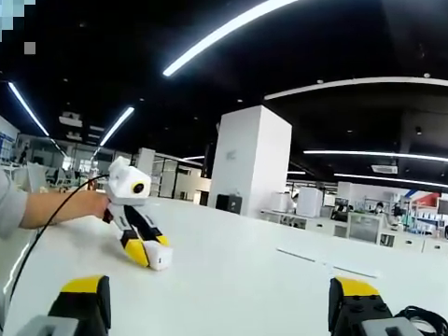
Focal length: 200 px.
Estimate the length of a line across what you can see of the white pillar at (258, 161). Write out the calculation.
Real span ≈ 147.3 cm
Endpoints: (215, 155), (287, 166)
Span in pixels = sqrt((287 - 215)^2 + (166 - 155)^2) = 73 px
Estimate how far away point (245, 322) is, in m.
0.18
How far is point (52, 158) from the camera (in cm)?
453.1
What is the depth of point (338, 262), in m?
0.44
